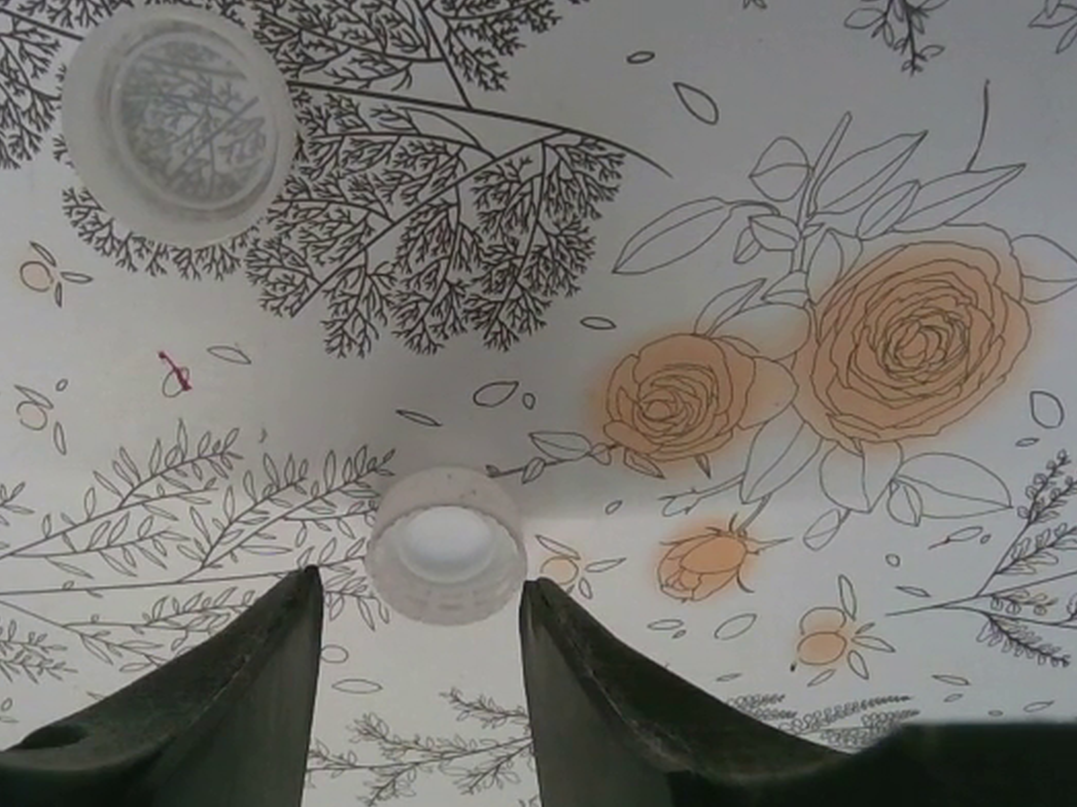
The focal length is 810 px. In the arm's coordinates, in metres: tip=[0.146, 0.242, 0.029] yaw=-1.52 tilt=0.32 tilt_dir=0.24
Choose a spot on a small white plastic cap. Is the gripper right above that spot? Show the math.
Small white plastic cap: at (445, 546)
Going straight down, the gripper lands at: (421, 570)
Offset right in the picture ~ 0.004 m
Offset up in the picture ~ 0.005 m
Picture right, in the arm's axes = (cos(yaw), sin(yaw)) = (cos(-1.52), sin(-1.52)) = (0.051, -0.999)
Picture up, in the arm's axes = (-sin(yaw), cos(yaw)) = (0.999, 0.051)
Move = offset right * picture right + offset up * picture up = 0.004 * (0.051, -0.999) + 0.005 * (0.999, 0.051) = (0.005, -0.004) m
Goal = tip + move = (0.146, 0.242) + (0.005, -0.004) = (0.151, 0.238) m
Length of the move = sqrt(0.005**2 + (-0.004)**2) = 0.006 m
Lined up (within 0.02 m)? 0.006 < 0.02, so yes
